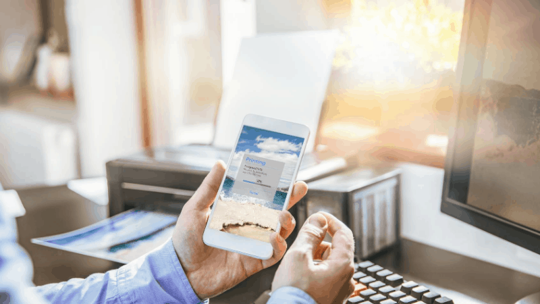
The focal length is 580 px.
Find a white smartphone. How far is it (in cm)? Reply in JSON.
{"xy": [256, 186], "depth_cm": 60.5}
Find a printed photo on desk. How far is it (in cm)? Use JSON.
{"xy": [117, 236], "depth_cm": 76.1}
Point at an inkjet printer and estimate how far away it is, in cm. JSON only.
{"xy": [183, 175], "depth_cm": 78.6}
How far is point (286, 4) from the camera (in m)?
0.96
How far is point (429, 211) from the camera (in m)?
0.80
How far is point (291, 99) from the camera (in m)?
0.83
